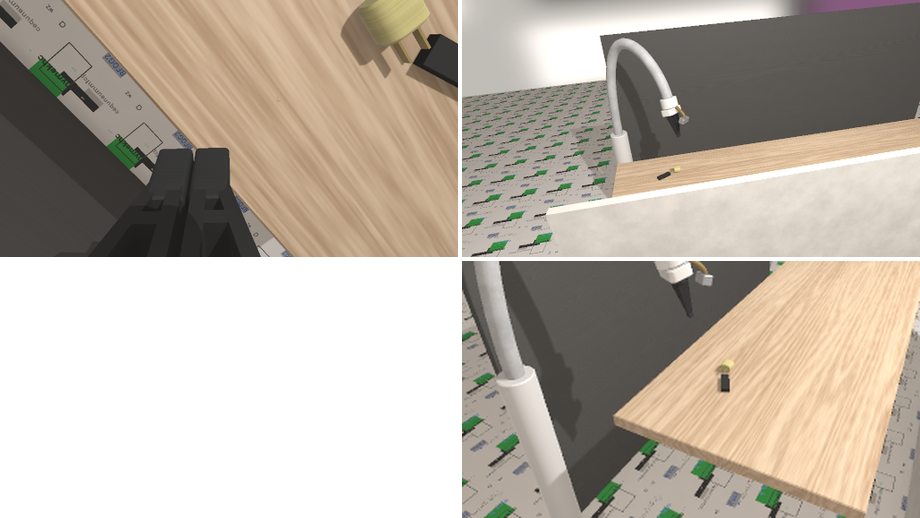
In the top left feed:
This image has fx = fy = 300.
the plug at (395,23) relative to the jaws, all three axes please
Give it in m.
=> To land the fingertips on the plug at (395,23), translate the gripper 0.097 m to the right, 0.016 m up and 0.099 m forward.
